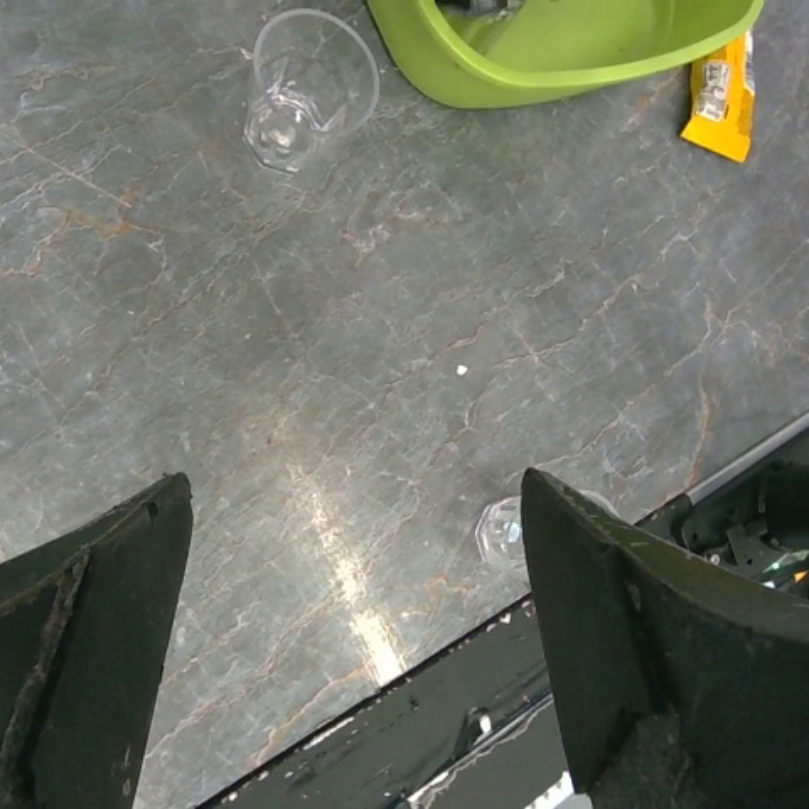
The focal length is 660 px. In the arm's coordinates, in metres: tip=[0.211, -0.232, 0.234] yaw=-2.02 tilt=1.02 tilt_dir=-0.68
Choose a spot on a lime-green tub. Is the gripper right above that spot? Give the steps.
Lime-green tub: pixel (562, 49)
Spot straight below the gripper: (211, 487)
Error right in the picture ≈ 0.233 m
Error up in the picture ≈ 0.302 m
Picture right, in the arm's axes = (cos(yaw), sin(yaw)) = (cos(-2.02), sin(-2.02)) = (-0.434, -0.901)
Picture up, in the arm's axes = (-sin(yaw), cos(yaw)) = (0.901, -0.434)
Move = error right * picture right + error up * picture up = 0.233 * (-0.434, -0.901) + 0.302 * (0.901, -0.434) = (0.171, -0.341) m
Target = tip + move = (0.211, -0.232) + (0.171, -0.341) = (0.382, -0.573) m
Distance to move = sqrt(0.171^2 + (-0.341)^2) = 0.381 m
Lined up (within 0.02 m)? 0.381 >= 0.02, so no
